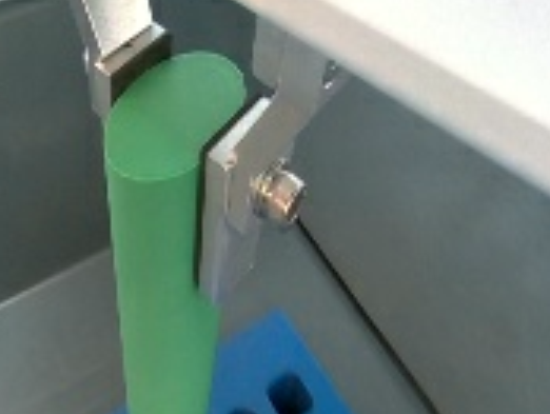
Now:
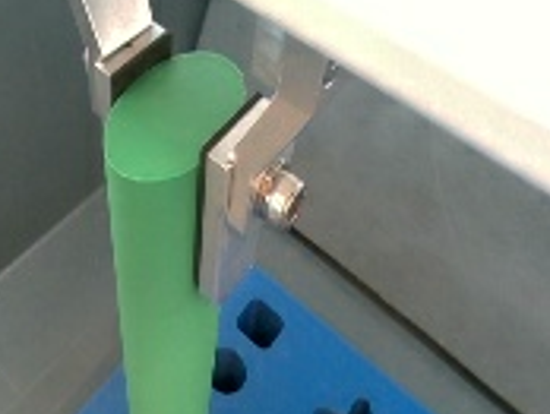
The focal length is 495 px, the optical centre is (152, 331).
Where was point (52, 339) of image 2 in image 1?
[106, 340]
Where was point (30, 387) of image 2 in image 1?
[77, 376]
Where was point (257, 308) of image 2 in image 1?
[293, 383]
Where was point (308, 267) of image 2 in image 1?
[368, 354]
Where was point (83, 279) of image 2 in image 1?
hidden
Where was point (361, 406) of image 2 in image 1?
out of view
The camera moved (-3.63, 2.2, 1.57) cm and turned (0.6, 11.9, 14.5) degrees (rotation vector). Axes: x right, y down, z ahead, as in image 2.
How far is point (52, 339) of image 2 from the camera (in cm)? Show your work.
Match in image 1: (106, 340)
Lens distortion: small
Corrected for the turn = (106, 340) rotated by (-0.6, -11.9, -14.5) degrees = (4, 371)
Parallax in x = 4 − 52 = -48 px
Pixels from centre = 4 − 152 = -148 px
Depth = (focal length × move right − pixels from centre × move ahead) / parallax = (495 × (-3.63) − (-148) × 1.57) / (-48) = (-1796.85 − (-232.36)) / (-48) = -1564.49 / (-48) = 32.6 cm
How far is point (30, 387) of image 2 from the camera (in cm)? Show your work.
Match in image 1: (77, 376)
Lens distortion: small, but non-square pixels can throw off triangulation
Depth by eye ≈ 31.6 cm
